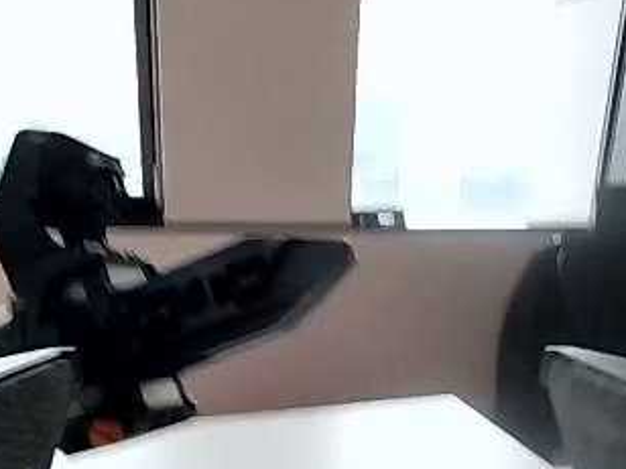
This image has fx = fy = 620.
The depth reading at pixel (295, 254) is 7.2 inches.
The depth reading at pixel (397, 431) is 33.1 inches.
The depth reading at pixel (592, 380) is 3.3 inches.
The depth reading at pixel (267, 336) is 7.2 inches.
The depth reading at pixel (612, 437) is 3.1 inches.
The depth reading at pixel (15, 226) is 8.5 inches.
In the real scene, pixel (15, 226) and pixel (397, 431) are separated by 28.4 inches, point to point.
